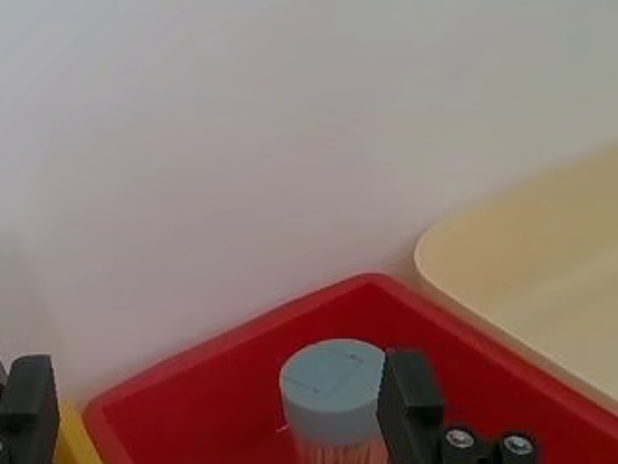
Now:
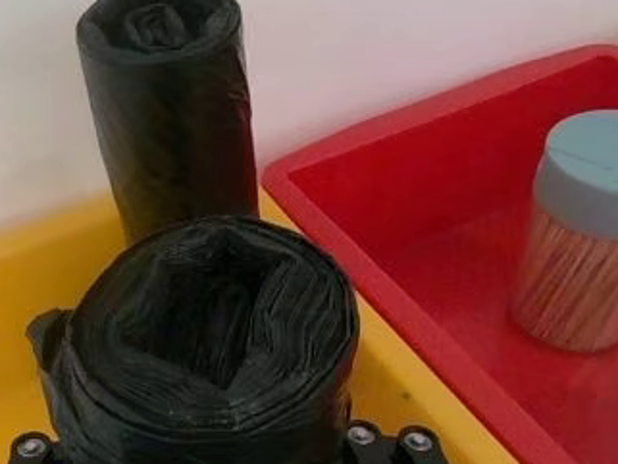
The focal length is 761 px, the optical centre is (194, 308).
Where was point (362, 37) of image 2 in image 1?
[153, 298]
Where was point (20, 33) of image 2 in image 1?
out of view
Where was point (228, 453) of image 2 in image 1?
out of view
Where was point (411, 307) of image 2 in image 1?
out of view
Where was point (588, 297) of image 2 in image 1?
out of view
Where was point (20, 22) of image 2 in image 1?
out of view
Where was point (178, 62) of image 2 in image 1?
out of view
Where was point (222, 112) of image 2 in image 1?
out of view
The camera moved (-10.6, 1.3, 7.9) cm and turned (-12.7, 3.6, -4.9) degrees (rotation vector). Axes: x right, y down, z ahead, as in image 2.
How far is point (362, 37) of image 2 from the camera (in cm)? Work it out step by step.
Match in image 1: (153, 298)
Lens distortion: small
Without the rotation = (153, 298) rotated by (12.7, -3.6, 4.9) degrees = (111, 120)
Parallax in x = 111 − 362 = -251 px
Pixels from centre = 111 − 194 = -83 px
Depth = (focal length × move right − pixels from centre × move ahead) ÷ parallax = (761 × (-10.6) − (-83) × 7.9) ÷ (-251) = (-8066.6 − (-655.7)) ÷ (-251) = -7410.9 ÷ (-251) = 29.5 cm
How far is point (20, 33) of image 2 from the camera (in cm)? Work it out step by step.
Match in image 1: out of view, so can't triangulate
Depth ≈ 24.4 cm
